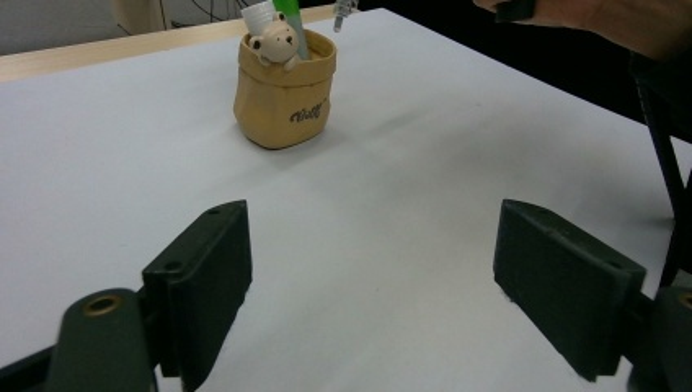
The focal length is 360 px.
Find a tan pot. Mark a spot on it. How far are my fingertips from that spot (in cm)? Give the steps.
Where the fingertips would meet: pixel (376, 219), depth ≈ 11.4 cm
Tan pot: pixel (281, 105), depth ≈ 27.7 cm
Ahead = object depth − fingertip depth = 27.7 − 11.4 = 16.3 cm
Right of the fingertips ≈ -6.0 cm
Down from the fingertips ≈ -7.9 cm
Total distance = √(ahead² + right² + down²) = √(16.3² + (-6.0)² + (-7.9)²) = 19.1 cm
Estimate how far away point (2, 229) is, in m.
0.212
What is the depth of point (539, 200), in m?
0.320
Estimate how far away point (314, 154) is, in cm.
31.2
